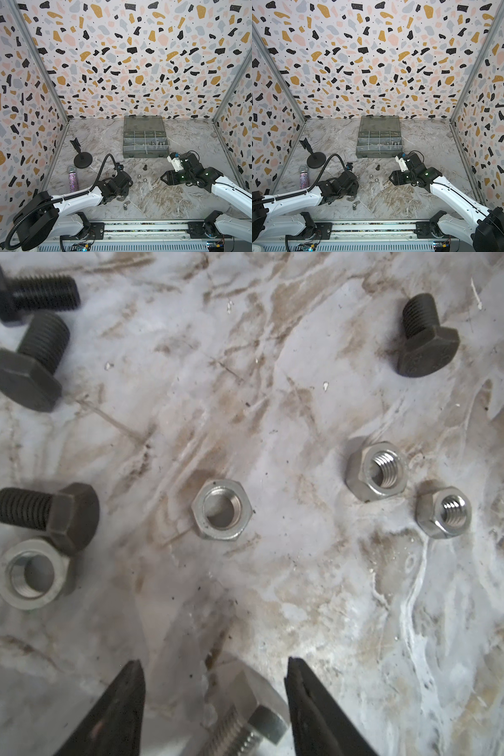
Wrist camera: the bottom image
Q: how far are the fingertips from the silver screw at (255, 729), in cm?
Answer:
2.6
